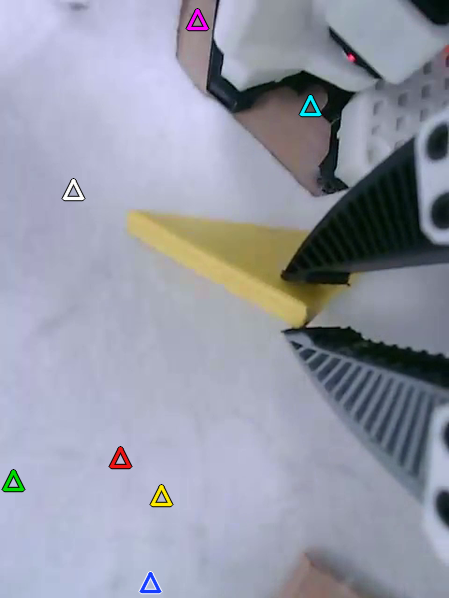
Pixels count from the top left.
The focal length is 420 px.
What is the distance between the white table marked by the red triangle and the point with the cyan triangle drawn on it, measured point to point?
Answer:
14 centimetres
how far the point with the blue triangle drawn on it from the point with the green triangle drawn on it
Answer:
6 centimetres
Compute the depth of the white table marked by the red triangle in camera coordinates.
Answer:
14 centimetres
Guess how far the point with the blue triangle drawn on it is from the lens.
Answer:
14 centimetres
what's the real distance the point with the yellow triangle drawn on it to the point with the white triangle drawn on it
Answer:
10 centimetres
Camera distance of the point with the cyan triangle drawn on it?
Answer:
15 centimetres
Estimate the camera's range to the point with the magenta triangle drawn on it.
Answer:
15 centimetres
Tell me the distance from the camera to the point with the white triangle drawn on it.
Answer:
14 centimetres
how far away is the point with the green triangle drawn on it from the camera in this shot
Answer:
13 centimetres
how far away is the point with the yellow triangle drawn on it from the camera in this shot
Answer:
14 centimetres
